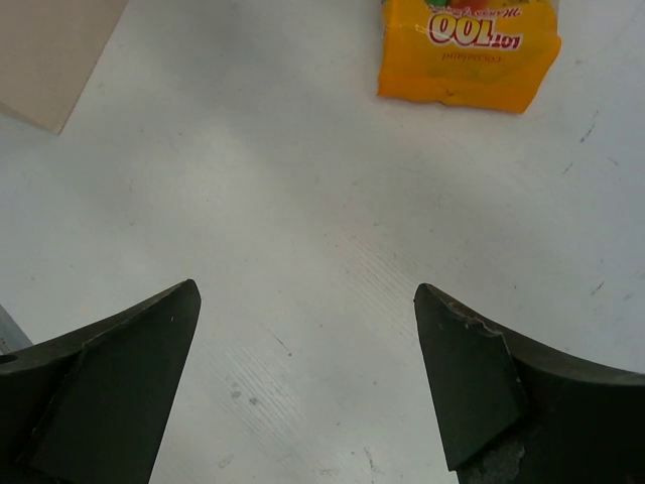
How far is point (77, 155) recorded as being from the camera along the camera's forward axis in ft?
1.223

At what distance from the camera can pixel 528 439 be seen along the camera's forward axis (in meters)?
0.070

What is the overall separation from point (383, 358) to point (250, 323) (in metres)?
0.115

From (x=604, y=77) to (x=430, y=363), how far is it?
365 mm

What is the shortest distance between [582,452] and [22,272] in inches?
17.03

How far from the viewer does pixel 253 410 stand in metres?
0.323

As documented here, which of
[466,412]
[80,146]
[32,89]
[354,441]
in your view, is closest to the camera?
[466,412]

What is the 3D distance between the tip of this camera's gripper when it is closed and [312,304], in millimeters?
188

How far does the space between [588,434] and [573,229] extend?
1.076 feet

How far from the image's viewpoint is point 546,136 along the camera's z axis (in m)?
0.346

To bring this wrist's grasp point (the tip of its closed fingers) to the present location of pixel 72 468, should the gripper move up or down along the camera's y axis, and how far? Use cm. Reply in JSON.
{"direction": "down", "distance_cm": 2.7}

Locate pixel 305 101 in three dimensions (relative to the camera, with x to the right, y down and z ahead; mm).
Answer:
(-16, -136, 366)

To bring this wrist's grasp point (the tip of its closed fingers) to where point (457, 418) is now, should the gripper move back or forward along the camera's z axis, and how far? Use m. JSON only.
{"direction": "back", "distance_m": 0.044}

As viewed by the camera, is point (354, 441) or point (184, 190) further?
point (184, 190)

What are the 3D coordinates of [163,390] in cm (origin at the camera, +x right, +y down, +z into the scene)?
(-4.8, 4.3, 11.8)

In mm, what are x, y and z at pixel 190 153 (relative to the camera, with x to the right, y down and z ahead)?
(-122, -87, 365)

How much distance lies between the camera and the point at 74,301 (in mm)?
349

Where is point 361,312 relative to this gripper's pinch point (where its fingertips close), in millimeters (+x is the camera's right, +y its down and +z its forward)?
(38, 37, 182)

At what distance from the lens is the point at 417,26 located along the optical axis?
292mm

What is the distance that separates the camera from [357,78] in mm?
367

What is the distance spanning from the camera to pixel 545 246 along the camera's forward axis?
33.0 cm

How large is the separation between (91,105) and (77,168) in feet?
0.214

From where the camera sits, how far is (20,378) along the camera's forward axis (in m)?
0.062

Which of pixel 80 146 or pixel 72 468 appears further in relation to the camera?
pixel 80 146

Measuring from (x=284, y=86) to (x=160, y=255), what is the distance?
0.635 feet

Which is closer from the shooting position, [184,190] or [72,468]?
[72,468]

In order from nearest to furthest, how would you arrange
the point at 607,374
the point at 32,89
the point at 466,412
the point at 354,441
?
the point at 607,374 → the point at 466,412 → the point at 354,441 → the point at 32,89
